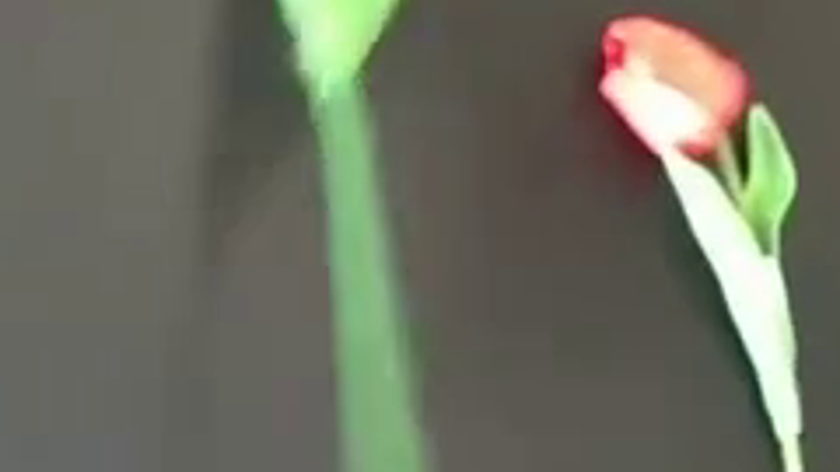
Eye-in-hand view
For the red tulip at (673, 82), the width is 1.3 in.
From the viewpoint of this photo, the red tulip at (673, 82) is 13.0 in away.
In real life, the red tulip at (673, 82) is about 1.8 in long.
